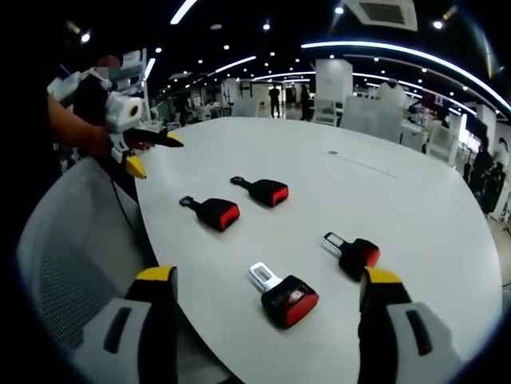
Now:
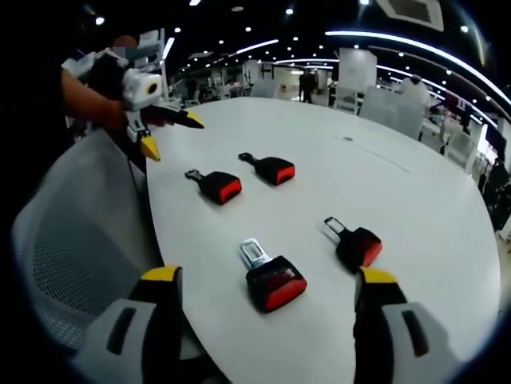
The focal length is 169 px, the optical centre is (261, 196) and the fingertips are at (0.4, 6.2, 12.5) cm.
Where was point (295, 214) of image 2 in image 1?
[294, 233]
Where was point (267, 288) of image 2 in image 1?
[284, 306]
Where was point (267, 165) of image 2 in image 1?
[262, 188]
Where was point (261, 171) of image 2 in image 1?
[255, 194]
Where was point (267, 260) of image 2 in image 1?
[278, 281]
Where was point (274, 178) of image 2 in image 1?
[270, 200]
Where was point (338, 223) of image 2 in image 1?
[337, 237]
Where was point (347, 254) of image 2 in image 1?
[349, 264]
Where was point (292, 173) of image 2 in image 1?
[286, 193]
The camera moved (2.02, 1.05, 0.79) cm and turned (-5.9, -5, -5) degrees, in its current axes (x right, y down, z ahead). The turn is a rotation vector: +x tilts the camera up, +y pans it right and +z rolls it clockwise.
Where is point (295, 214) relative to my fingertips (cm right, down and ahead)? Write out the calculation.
Same point in image 1: (294, 233)
Lens distortion: too large to triangulate
Estimated depth ≈ 24.9 cm
Right of the camera = (x - centre x) * depth / focal length = (295 - 261) * 24.9 / 169 = 5.0 cm
Down from the camera = (y - centre y) * depth / focal length = (214 - 196) * 24.9 / 169 = 2.7 cm
From the fingertips = (right, down, depth) - fingertips = (5.0, 2.7, 24.9) - (0.4, 6.2, 12.5) = (4.6, -3.5, 12.4) cm
Between the fingers? no
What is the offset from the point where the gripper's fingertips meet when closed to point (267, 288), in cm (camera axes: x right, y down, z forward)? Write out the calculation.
Same point in image 1: (284, 306)
Lens distortion: noticeable, but triangulation still works here
With the camera's turn undone = (284, 306) rotated by (5.9, 5, 5) degrees = (289, 286)
Disparity in x = 289 - 267 = 22 px
Pixels from centre = 289 - 261 = 28 px
Depth = (focal length * move right - pixels from centre * move ahead) / disparity = (169 * 2.02 - 28 * 0.79) / 22 = (341.38 - 22.12) / 22 = 319.26 / 22 = 14.5 cm
Right of the camera ≈ 0.6 cm
Down from the camera ≈ 8.8 cm
From the fingertips = (right, down, depth) - fingertips = (0.6, 8.8, 14.5) - (0.4, 6.2, 12.5) = (0.2, 2.6, 2.0) cm
Between the fingers? no
